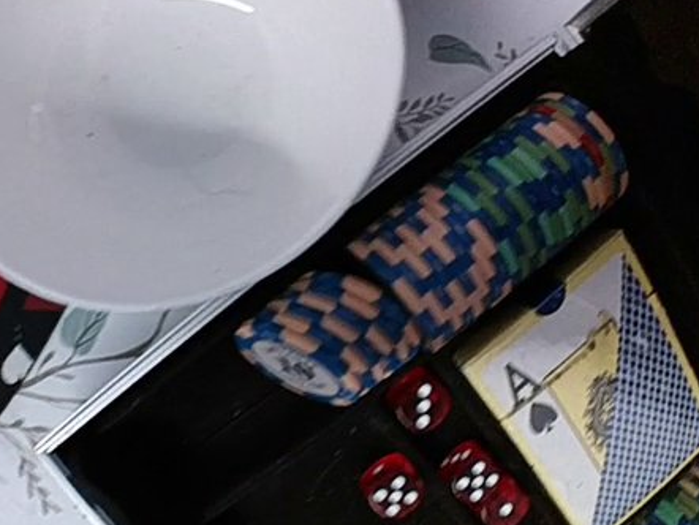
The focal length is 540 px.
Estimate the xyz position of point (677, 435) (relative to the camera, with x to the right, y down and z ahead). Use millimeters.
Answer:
(115, 58, 158)

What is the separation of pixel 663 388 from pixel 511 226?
8.3 cm

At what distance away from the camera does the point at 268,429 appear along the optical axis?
16.9 centimetres

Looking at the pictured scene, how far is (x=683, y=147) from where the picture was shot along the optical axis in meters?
0.14

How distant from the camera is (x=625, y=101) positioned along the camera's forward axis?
0.14 metres

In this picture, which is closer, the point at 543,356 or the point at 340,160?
the point at 340,160

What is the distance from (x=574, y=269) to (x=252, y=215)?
9.4cm

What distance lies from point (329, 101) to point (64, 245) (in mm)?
71

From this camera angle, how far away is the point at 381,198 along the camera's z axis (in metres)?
0.15

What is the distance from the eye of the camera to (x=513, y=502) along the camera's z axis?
161mm

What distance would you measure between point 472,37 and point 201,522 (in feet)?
0.61

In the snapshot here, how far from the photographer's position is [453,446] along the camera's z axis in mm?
168

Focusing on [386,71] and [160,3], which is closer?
[386,71]

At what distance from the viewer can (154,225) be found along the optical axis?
5.12 inches

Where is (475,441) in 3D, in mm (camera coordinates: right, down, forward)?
(42, 58, 167)

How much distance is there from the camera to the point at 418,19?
0.571 ft

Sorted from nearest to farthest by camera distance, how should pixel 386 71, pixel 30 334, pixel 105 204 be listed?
pixel 386 71, pixel 105 204, pixel 30 334

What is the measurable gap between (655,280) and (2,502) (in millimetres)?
251

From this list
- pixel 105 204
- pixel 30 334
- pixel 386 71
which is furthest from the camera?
pixel 30 334

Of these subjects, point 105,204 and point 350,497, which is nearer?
point 105,204

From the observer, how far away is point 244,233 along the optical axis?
0.384 feet

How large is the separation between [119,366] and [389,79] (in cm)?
12.9

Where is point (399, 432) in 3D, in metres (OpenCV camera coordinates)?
(0.016, 0.052, 0.159)
